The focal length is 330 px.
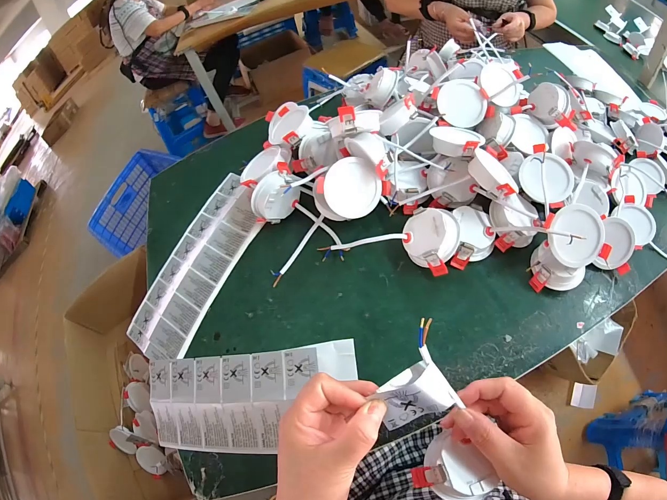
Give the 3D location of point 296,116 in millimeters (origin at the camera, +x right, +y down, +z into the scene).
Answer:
(-61, -195, 453)

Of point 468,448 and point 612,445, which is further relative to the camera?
point 612,445

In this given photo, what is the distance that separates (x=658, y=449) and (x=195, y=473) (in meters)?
1.028

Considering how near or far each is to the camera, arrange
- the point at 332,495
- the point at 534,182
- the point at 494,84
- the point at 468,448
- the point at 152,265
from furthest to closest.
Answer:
the point at 152,265 → the point at 494,84 → the point at 534,182 → the point at 468,448 → the point at 332,495

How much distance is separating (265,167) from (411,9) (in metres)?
0.691

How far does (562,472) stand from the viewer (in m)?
0.163

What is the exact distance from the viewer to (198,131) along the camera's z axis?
1.579 metres

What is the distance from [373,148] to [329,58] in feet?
3.697

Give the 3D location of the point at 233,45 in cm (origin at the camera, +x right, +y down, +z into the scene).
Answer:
(-58.2, -107.4, 144.0)

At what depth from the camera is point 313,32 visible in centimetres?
201.9

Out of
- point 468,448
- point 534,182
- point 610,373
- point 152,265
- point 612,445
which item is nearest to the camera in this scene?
point 468,448

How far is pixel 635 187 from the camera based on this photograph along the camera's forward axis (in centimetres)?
32.7

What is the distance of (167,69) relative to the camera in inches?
51.48

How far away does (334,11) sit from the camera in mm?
2054

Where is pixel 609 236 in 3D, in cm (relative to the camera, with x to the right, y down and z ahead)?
(33.4, -2.4, 29.7)

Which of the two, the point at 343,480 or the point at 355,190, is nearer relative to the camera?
the point at 343,480

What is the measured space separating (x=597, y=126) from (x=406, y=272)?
433mm

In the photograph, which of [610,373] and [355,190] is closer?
[355,190]

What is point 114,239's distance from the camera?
1.379 metres

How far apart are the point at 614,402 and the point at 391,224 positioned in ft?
3.764

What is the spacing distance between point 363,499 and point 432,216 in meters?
0.402

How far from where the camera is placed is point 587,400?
2.622 ft

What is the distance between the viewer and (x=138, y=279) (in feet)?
2.082
